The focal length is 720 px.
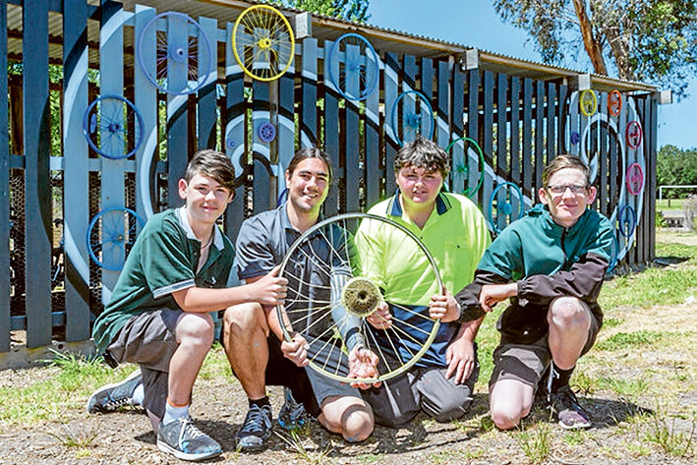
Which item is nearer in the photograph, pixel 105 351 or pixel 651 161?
pixel 105 351

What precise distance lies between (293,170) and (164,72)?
3138mm

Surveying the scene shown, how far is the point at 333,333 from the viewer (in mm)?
3820

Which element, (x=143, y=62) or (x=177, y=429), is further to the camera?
(x=143, y=62)

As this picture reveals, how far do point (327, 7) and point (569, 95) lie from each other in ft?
53.2

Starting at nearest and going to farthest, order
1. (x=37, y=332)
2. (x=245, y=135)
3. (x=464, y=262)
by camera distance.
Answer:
(x=464, y=262) < (x=37, y=332) < (x=245, y=135)

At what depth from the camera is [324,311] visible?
382 centimetres

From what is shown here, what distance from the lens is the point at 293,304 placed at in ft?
13.0

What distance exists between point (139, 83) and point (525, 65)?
5167 millimetres

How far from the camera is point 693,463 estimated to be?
3111 mm

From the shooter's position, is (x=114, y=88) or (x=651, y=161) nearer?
(x=114, y=88)

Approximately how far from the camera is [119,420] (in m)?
3.83

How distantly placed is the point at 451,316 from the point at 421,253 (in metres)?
0.50

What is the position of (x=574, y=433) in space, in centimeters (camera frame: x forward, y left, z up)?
(354, -111, -99)

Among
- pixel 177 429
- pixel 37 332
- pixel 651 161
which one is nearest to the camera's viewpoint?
pixel 177 429

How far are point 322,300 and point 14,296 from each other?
407 centimetres

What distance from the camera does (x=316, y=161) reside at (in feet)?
11.9

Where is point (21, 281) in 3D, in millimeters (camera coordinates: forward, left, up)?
(6461, 2939, -441)

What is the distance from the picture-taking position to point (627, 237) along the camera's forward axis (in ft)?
35.9

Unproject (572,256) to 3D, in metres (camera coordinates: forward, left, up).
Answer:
(3.74, -1.17, -0.12)

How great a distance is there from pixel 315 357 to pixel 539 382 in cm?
131

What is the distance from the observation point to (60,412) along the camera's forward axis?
4.03 meters

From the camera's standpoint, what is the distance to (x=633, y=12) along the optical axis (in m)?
22.6
